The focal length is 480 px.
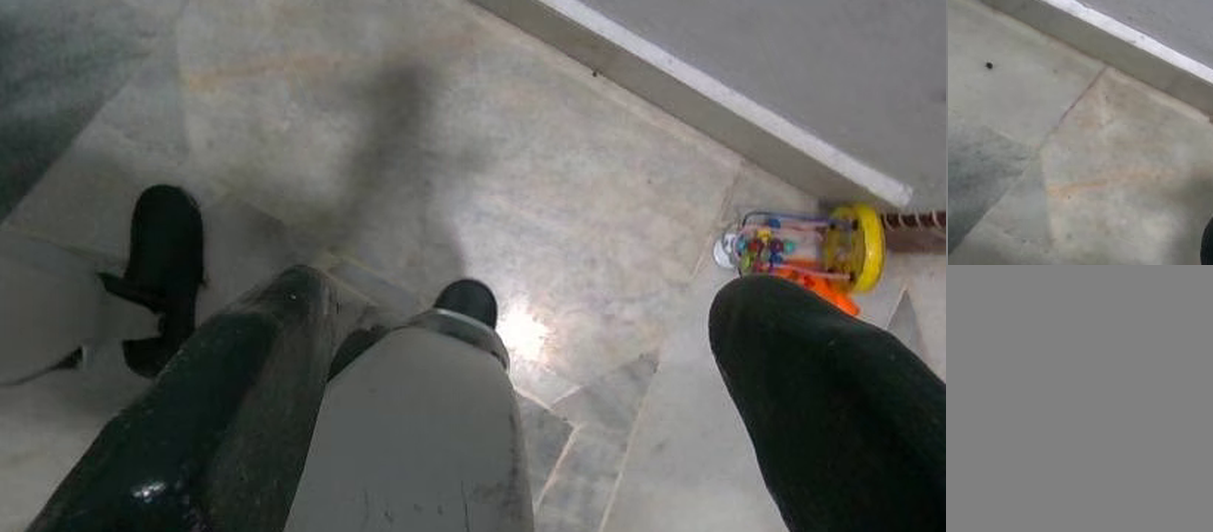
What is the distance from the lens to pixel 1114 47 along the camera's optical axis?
0.688 meters

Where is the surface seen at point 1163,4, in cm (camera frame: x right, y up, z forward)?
(9.6, 14.8, 58.7)

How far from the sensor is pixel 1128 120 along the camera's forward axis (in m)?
0.689

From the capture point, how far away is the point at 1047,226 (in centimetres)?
62.8

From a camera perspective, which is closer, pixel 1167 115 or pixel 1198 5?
pixel 1198 5

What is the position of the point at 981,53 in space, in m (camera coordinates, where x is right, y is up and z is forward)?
(-0.139, 0.111, 0.680)

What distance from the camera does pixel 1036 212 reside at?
631 millimetres

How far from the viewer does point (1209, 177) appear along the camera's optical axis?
689 mm

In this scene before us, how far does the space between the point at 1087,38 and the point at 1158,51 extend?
0.333 ft

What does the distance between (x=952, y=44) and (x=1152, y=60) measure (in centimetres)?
27.8

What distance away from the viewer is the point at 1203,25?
0.591m

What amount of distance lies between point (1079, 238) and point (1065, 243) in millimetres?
20

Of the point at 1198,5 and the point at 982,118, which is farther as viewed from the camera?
the point at 982,118

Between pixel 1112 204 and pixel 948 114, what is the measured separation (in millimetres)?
256

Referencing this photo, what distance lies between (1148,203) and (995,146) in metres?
0.223

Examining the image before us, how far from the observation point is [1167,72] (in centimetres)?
68.3

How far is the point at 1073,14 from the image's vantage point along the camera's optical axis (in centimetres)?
65.0

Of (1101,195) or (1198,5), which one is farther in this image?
(1101,195)

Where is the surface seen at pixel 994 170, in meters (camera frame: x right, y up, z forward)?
(-0.115, -0.051, 0.638)

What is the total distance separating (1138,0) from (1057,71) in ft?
0.494

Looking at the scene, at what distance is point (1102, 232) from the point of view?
25.19 inches
